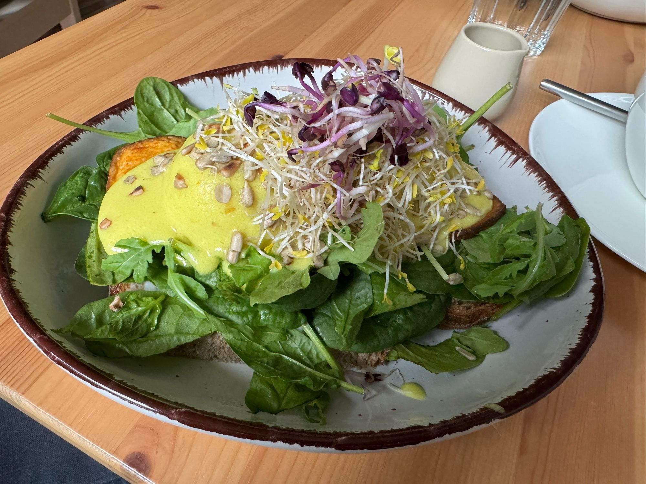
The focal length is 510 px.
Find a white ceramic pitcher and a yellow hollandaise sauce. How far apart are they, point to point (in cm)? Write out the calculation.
White ceramic pitcher: pixel (481, 65), depth ≈ 29.3 cm
Yellow hollandaise sauce: pixel (179, 209), depth ≈ 20.7 cm
Difference in the image plane ≈ 17.4 cm
Depth difference = 29.3 − 20.7 = 8.6 cm
Straight-line distance = √(difference in the image plane² + depth difference²) = √(17.4² + 8.6²) = 19.4 cm
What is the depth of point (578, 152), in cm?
30.8
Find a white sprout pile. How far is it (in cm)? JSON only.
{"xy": [347, 160], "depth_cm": 19.9}
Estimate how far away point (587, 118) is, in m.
0.33
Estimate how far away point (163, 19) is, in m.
0.40
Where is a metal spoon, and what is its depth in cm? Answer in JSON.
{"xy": [584, 100], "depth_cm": 32.1}
